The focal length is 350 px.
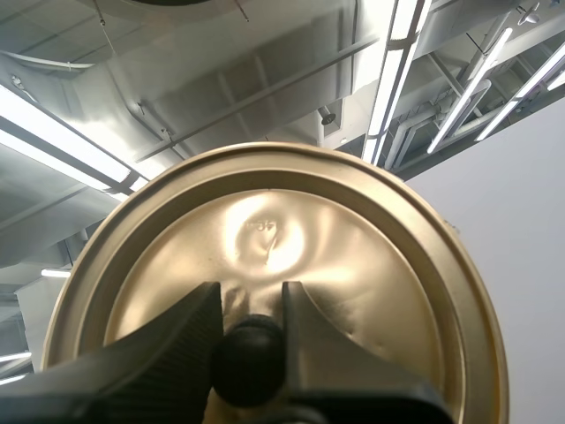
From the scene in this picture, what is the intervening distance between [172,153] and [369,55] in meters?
1.37

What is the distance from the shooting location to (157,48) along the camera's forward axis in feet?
5.25

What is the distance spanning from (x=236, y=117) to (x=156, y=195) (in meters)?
2.09

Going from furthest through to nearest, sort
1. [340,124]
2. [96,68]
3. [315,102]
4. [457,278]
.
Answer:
1. [340,124]
2. [315,102]
3. [96,68]
4. [457,278]

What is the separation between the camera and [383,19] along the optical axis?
1.87m

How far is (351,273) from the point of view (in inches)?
5.45

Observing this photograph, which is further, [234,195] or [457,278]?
[234,195]

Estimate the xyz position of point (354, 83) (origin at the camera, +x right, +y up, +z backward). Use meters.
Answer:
(0.424, 0.826, -2.215)

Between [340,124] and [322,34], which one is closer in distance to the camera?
[322,34]

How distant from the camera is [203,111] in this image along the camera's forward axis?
2.02m

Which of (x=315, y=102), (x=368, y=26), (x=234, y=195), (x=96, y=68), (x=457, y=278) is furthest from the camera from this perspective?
(x=315, y=102)

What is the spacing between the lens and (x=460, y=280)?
0.12 metres

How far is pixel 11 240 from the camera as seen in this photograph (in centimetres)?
230.6

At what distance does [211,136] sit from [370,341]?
220.9 cm

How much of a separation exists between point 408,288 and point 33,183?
7.766 ft

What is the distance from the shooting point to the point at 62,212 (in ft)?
7.40

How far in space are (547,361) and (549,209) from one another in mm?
253

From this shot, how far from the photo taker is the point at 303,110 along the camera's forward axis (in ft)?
7.47

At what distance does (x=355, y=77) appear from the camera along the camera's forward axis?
2172 millimetres

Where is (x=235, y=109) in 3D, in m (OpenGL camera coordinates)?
(-0.322, 0.614, -2.063)

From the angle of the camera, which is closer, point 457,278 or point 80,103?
point 457,278

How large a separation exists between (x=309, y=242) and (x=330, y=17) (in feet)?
6.25

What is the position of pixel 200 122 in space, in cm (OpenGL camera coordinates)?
(-53.4, 53.9, -208.1)
